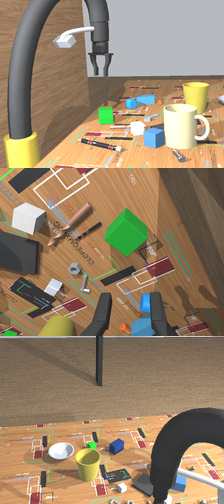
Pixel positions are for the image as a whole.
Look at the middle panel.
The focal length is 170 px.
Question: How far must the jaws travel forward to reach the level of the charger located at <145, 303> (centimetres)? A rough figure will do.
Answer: Approximately 11 centimetres.

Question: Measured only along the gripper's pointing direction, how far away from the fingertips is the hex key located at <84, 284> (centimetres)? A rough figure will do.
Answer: 14 centimetres more.

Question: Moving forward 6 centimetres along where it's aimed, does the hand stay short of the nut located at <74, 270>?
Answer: Yes

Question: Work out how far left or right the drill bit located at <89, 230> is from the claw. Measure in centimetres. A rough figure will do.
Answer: Roughly 7 centimetres left.

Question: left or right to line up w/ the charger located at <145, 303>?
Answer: From what I can see, right.

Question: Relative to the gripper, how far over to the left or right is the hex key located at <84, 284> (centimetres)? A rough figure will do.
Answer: Maybe 10 centimetres left.

